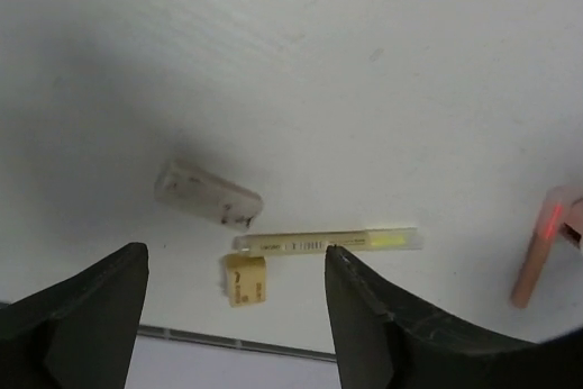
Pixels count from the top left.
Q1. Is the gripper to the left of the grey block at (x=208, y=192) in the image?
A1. no

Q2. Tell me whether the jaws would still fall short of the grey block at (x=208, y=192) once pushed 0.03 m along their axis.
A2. yes

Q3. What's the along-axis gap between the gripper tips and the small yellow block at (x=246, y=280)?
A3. 0.048 m more.

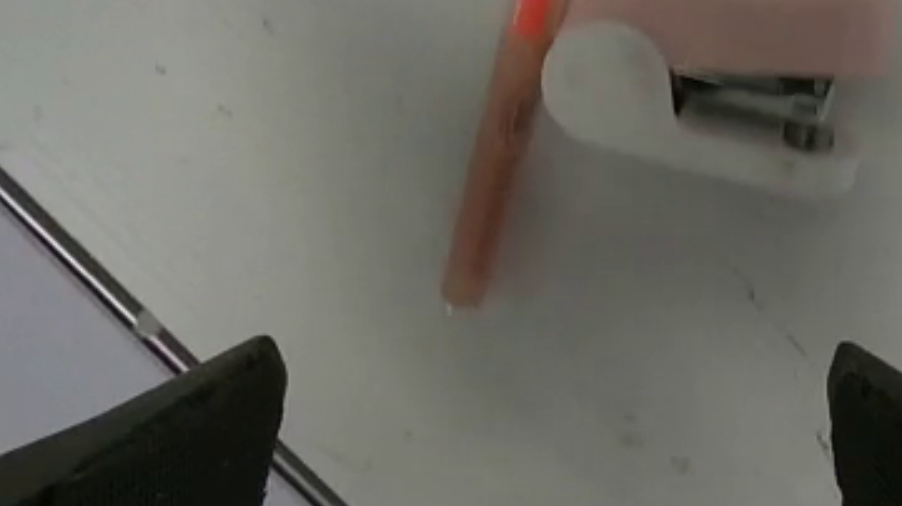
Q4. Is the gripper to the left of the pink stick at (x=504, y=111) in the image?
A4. no

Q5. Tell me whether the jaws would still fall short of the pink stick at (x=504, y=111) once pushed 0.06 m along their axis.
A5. yes

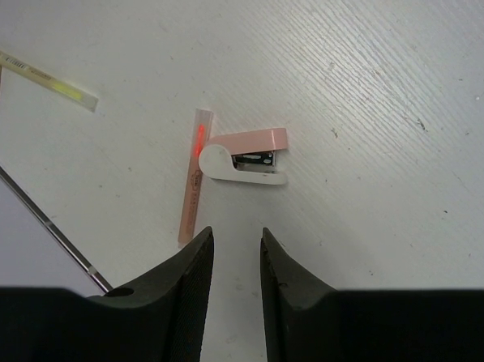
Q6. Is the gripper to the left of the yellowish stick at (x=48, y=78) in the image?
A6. no

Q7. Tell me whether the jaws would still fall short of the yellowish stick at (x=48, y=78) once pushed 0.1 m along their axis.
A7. yes

